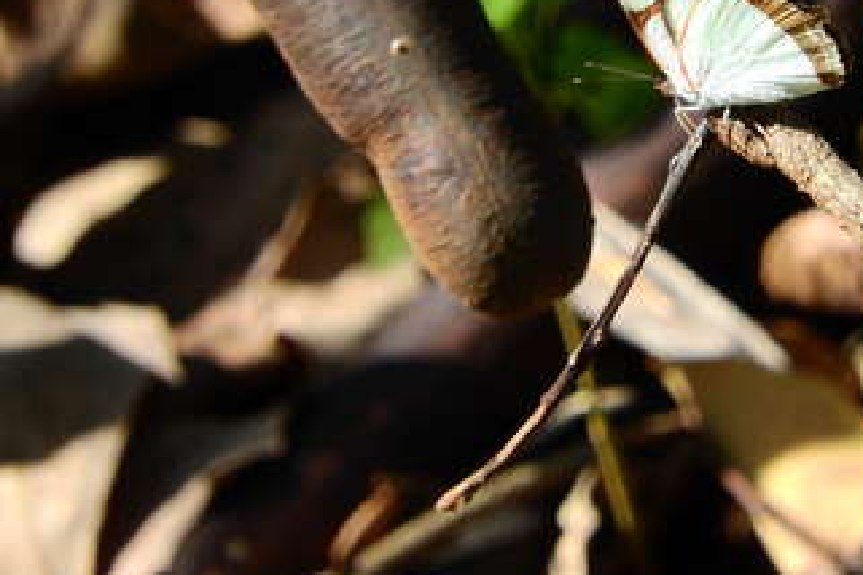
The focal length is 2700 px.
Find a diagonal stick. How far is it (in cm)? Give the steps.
Pixel: (592, 329)
Endpoints: (450, 509), (708, 122)
Span in pixels = √((708 - 450)² + (509 - 122)²) = 465 px
True span ≈ 5.0 cm
Distance from the camera = focal length · true span / span in pixels = 2700 · 5.0 / 465 = 29.0 cm
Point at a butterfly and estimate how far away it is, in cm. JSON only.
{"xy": [711, 17], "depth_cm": 29.5}
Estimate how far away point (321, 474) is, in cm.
39.6
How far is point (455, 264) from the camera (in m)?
0.31
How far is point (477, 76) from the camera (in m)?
0.32
